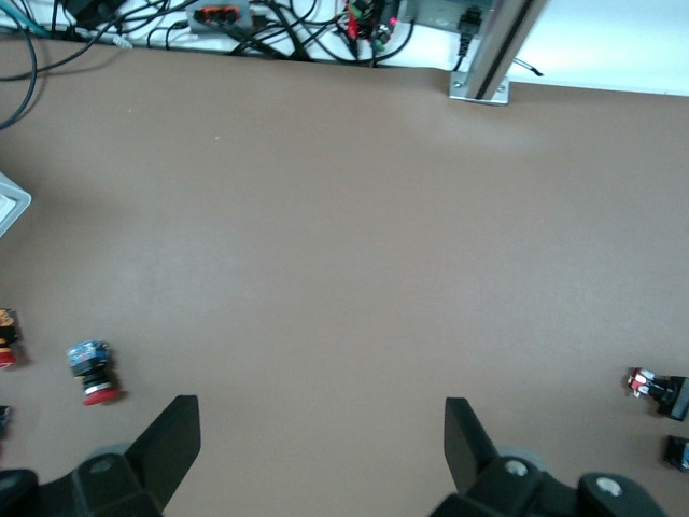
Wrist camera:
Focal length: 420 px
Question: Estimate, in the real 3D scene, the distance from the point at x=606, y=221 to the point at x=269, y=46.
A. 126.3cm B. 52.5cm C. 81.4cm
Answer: B

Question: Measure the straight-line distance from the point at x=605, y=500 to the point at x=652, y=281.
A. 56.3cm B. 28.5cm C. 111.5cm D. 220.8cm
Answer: A

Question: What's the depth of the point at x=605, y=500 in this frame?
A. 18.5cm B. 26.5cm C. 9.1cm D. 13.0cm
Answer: C

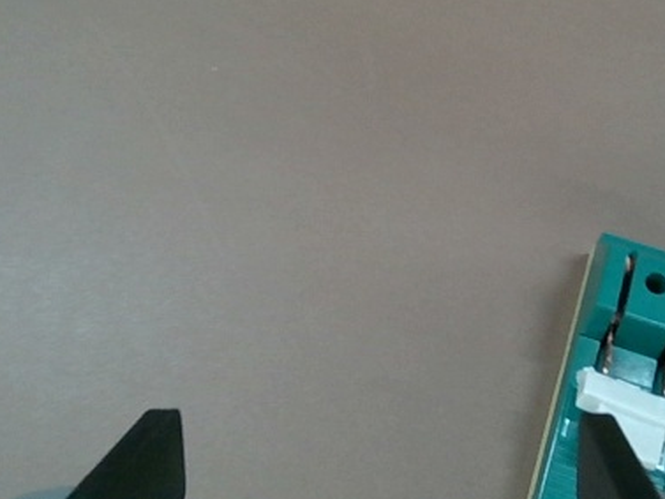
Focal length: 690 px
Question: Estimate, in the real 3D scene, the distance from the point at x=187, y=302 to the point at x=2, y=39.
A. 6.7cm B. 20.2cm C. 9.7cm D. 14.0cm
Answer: B

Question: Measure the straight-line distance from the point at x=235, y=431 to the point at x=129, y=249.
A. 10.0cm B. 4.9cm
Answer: A

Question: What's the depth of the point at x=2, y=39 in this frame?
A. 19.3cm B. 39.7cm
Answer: B

